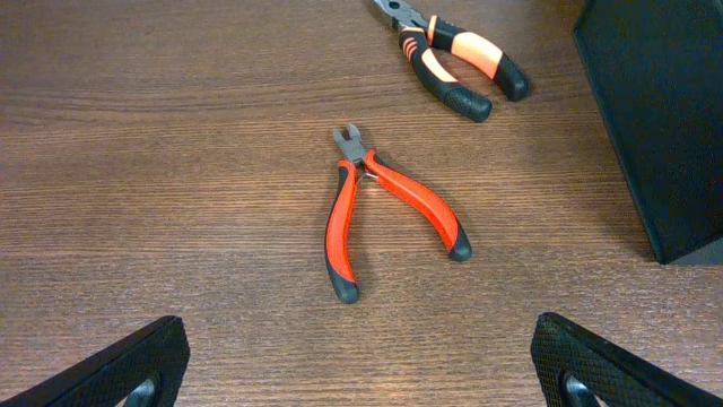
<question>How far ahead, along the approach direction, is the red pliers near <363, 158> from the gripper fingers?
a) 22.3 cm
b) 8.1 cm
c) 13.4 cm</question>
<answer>c</answer>
